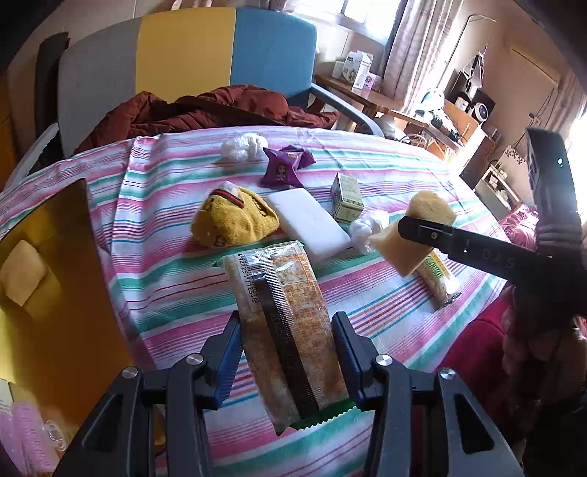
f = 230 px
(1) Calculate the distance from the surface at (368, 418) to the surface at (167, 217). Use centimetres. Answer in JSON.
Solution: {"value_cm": 28.2}
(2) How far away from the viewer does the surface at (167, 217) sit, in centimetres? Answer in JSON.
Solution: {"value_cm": 22.3}
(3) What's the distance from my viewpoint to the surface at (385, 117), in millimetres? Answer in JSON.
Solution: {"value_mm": 948}
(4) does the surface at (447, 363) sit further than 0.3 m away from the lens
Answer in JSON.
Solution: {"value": false}
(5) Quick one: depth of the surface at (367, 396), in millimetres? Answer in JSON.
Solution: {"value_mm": 62}
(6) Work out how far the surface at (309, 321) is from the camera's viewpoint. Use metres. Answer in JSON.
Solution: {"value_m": 0.109}
